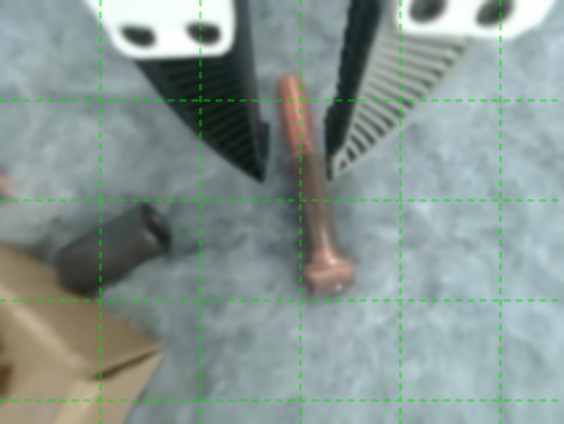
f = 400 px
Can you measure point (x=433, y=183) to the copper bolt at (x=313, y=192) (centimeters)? It's about 4.0 centimeters.
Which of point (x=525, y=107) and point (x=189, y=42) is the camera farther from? I'd go with point (x=525, y=107).
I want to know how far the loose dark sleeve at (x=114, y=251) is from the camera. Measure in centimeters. It's 12.0 centimeters away.
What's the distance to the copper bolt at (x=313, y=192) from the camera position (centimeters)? Its depth is about 12.2 centimeters.
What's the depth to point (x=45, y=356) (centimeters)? Estimated at 9.5 centimeters.
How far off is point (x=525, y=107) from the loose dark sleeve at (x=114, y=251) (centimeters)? ~13.9 centimeters
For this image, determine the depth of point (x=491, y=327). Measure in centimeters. It's 12.2 centimeters away.
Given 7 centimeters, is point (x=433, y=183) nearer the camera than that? nope
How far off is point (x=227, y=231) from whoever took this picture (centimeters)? Depth: 13.0 centimeters.
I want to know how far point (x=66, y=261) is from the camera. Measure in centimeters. Roughly 12.1 centimeters.
